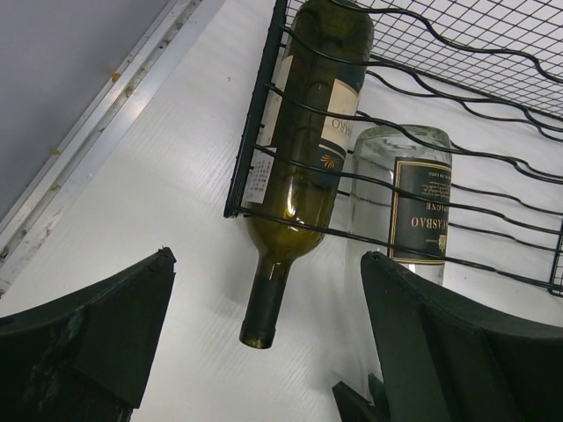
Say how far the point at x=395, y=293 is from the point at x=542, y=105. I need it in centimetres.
~40.7 centimetres
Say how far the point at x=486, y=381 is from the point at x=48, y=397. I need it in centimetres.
~8.5 centimetres
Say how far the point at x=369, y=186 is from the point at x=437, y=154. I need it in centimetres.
~5.9 centimetres
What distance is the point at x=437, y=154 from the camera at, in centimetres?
Close to 27.4 centimetres.
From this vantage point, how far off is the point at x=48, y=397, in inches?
It's roughly 2.7 inches from the lens.
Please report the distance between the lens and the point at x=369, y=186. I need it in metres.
That's 0.294 metres.
